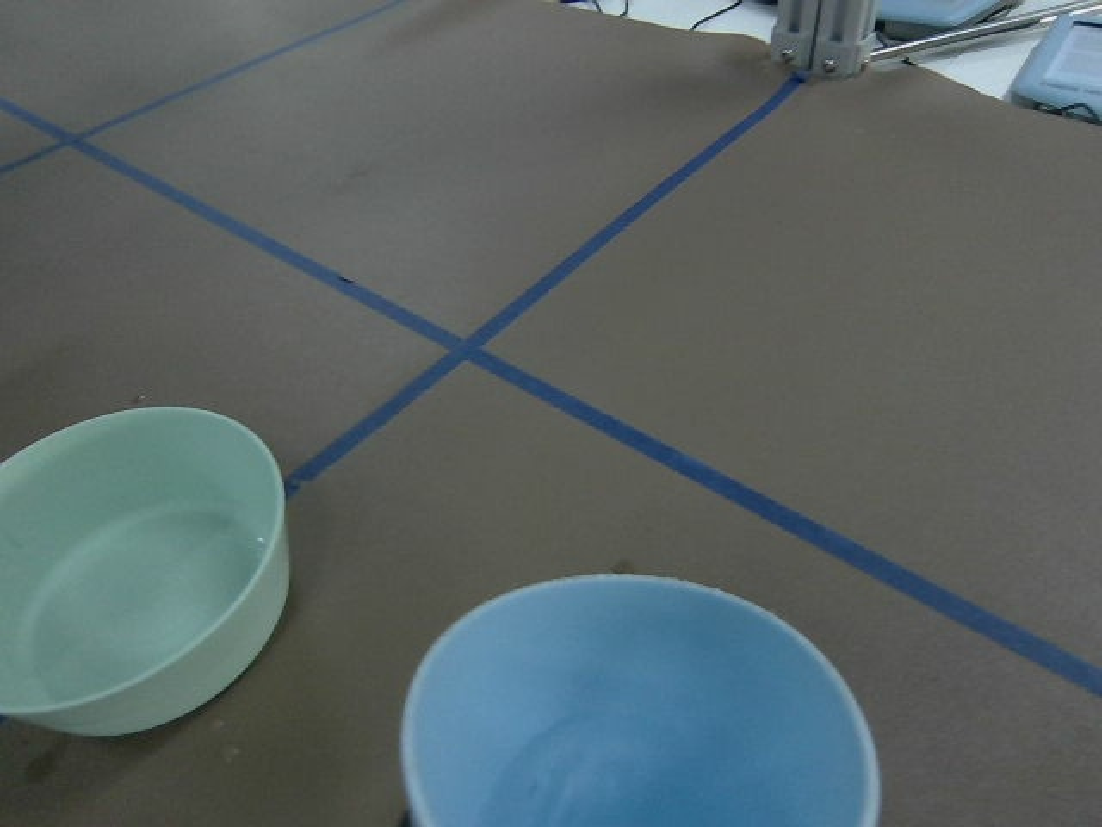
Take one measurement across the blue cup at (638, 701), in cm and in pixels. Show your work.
Real size ≈ 8.1 cm
Edge pixels: (407, 701), (854, 701)
Size in the image = 854 - 407 = 447 px
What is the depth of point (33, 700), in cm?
26.4
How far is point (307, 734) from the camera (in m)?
0.26
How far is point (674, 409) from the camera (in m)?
0.35
